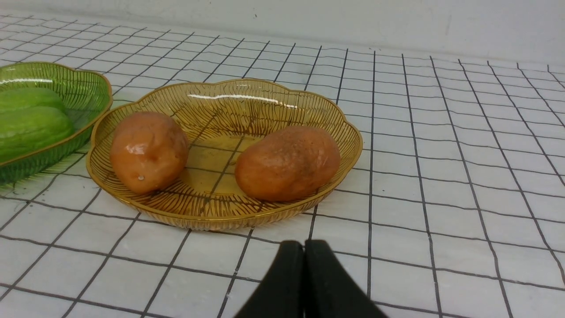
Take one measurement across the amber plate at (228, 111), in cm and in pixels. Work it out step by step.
Actual size ≈ 24.5 cm
Edges: (86, 164), (362, 145)
Apparent size = √((362 − 86)² + (164 − 145)²) = 277 px
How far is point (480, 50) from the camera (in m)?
0.707
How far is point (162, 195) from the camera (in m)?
0.359
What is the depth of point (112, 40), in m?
0.709
